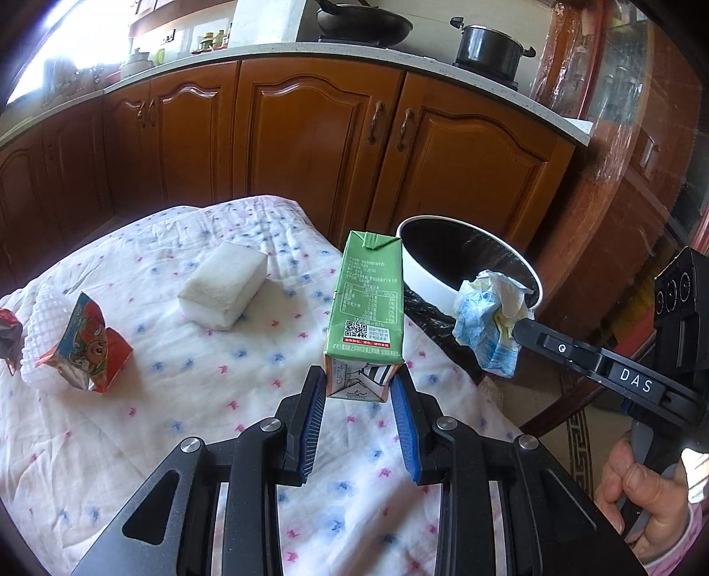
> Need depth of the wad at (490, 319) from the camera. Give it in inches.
6.9 inches.
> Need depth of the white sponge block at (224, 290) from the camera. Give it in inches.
8.6 inches.
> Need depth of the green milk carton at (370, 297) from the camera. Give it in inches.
5.3 inches.
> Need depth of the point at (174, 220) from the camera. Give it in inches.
13.0 inches.
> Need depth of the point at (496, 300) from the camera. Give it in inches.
6.9 inches.
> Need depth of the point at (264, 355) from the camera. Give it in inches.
8.5 inches.
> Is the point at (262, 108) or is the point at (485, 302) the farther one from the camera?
The point at (262, 108).
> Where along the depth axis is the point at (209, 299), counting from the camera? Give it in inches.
8.3 inches.
